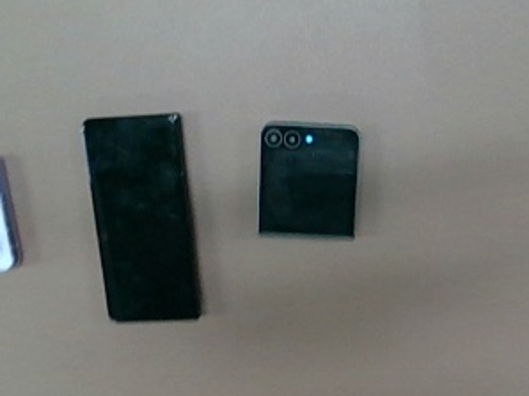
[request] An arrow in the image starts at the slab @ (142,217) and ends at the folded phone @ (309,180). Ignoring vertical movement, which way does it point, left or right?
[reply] right
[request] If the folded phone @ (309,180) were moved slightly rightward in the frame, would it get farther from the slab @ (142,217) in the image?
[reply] yes
